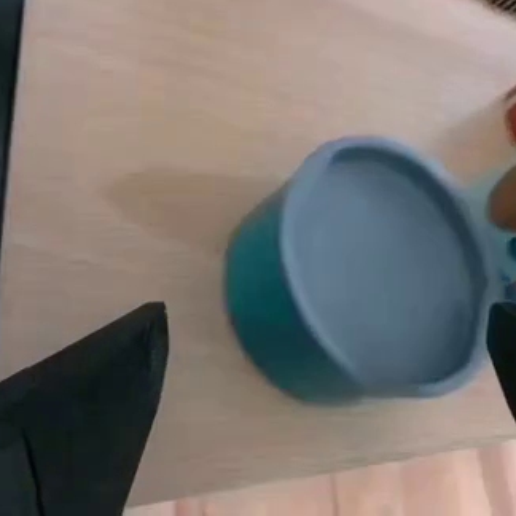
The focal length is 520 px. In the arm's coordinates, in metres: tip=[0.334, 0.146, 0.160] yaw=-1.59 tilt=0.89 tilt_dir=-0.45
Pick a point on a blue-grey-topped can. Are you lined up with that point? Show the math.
Blue-grey-topped can: pixel (363, 284)
Spot straight below the gripper: (323, 327)
Gap right in the image ≈ 0.012 m
Gap up in the image ≈ 0.012 m
Image right, in the arm's axes = (cos(yaw), sin(yaw)) = (cos(-1.59), sin(-1.59)) = (-0.019, -1.000)
Image up, in the arm's axes = (-sin(yaw), cos(yaw)) = (1.000, -0.019)
Move = gap right × image right + gap up × image up = 0.012 × (-0.019, -1.000) + 0.012 × (1.000, -0.019) = (0.012, -0.012) m
New position = tip + move = (0.334, 0.146) + (0.012, -0.012) = (0.346, 0.134) m
Distance to move = √(0.012² + (-0.012)²) = 0.017 m
Lined up (within 0.02 m)? 0.017 < 0.02, so yes
